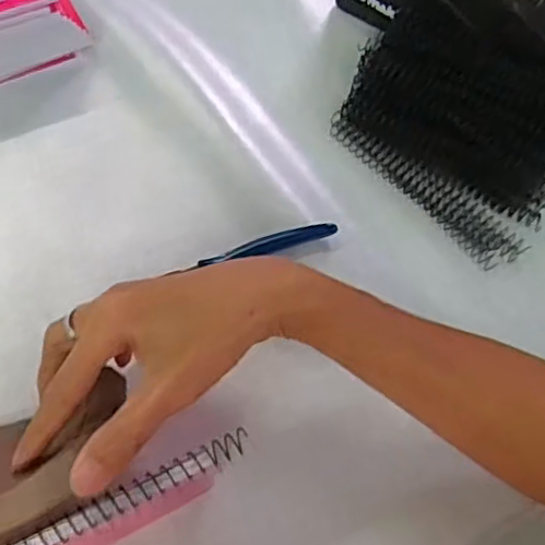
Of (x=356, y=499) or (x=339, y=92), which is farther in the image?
(x=339, y=92)

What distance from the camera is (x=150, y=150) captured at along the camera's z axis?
47.1 centimetres

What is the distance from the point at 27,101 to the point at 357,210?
25.6cm

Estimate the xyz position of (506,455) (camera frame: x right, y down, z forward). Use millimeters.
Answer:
(114, 89, 339)

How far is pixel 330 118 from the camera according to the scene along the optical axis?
0.50 metres

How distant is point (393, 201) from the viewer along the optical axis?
0.48m

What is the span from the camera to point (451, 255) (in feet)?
1.52

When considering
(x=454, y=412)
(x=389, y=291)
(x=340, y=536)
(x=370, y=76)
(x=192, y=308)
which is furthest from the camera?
(x=370, y=76)

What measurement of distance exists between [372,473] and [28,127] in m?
0.33

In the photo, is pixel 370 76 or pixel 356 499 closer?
pixel 356 499

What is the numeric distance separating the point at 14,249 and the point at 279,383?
193 mm

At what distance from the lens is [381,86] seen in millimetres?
495

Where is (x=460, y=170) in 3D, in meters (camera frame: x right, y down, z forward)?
(0.133, -0.072, 0.480)

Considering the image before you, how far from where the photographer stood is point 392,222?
468mm

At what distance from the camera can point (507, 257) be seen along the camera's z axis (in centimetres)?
45.9

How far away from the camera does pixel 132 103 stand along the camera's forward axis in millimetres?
488

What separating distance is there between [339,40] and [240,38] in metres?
0.08

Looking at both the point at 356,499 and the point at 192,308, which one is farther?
the point at 356,499

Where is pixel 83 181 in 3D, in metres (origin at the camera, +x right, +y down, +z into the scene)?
(-0.130, -0.063, 0.466)

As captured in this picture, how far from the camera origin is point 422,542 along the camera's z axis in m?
0.39

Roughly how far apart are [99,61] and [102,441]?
32.1 cm

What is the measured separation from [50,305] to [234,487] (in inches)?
6.28

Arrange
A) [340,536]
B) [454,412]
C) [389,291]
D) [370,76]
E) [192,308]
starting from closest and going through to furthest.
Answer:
1. [192,308]
2. [454,412]
3. [340,536]
4. [389,291]
5. [370,76]
